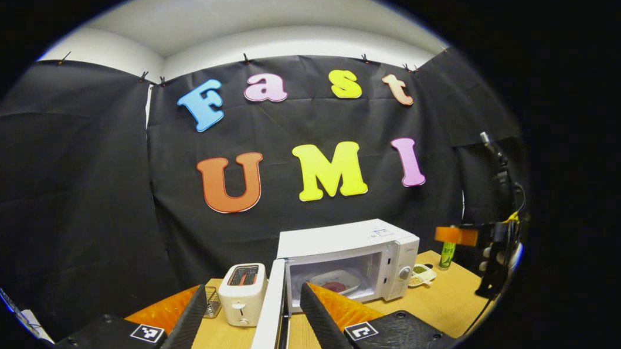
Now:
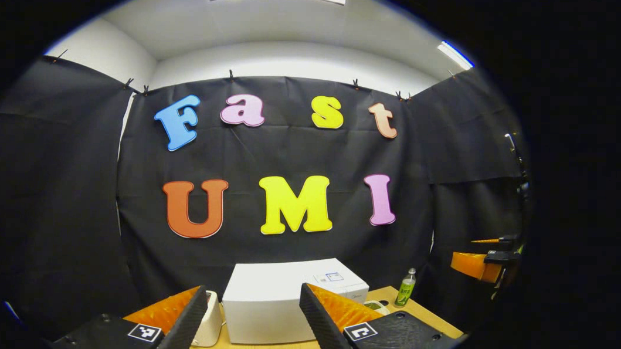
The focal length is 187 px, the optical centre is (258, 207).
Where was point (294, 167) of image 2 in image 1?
[323, 135]
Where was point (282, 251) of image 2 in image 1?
[323, 216]
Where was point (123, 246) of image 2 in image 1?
[160, 229]
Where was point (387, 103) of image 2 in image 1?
[397, 74]
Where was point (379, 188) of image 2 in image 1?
[406, 151]
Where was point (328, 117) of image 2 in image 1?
[346, 88]
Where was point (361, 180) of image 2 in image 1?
[388, 144]
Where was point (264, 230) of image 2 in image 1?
[302, 197]
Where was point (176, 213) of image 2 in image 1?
[213, 189]
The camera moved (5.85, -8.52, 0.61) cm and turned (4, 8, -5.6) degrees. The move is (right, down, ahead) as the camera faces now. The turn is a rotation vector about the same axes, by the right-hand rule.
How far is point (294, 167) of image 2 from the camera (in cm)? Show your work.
Match in image 1: (323, 135)
Lens distortion: too large to triangulate
Depth ~ 80.4 cm
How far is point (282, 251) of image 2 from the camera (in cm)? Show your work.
Match in image 1: (323, 216)
Lens distortion: too large to triangulate
Depth ~ 80.5 cm
